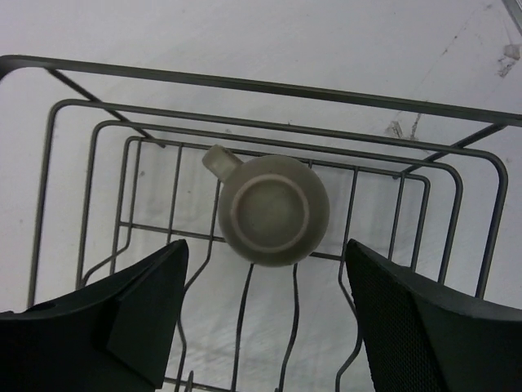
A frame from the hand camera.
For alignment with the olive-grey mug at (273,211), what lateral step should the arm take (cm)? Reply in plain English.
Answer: The TCP must translate sideways to align with the olive-grey mug at (273,211), by 0.4 centimeters to the right.
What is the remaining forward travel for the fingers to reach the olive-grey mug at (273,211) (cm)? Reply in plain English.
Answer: The along-axis distance from the fingertips to the olive-grey mug at (273,211) works out to 1.9 centimeters.
